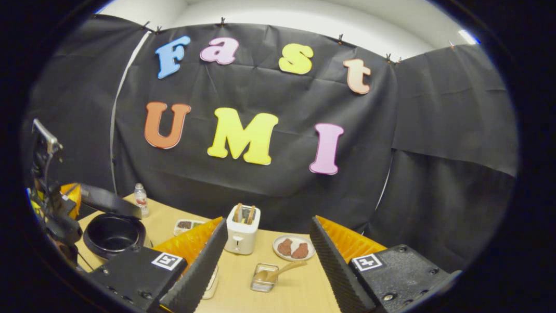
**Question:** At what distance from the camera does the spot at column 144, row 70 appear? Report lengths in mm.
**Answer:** 712 mm

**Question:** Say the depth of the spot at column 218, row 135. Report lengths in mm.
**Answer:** 872 mm

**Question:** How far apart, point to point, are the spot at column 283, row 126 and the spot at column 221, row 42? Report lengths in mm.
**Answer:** 767 mm

